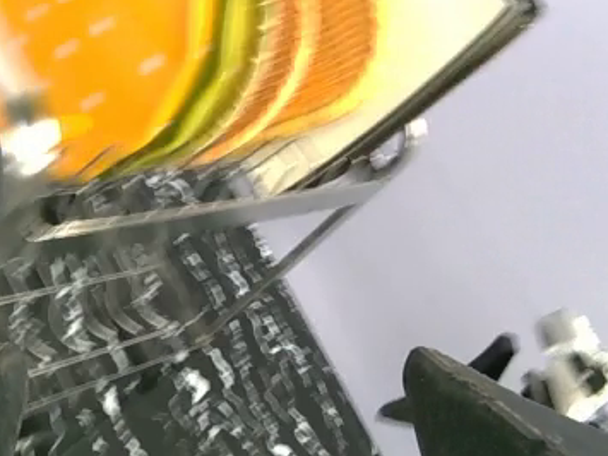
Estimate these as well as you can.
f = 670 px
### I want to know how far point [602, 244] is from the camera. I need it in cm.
80.8 cm

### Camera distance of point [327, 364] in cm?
99.1 cm

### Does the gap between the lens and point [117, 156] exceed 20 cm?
yes

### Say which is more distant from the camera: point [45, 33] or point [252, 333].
point [252, 333]

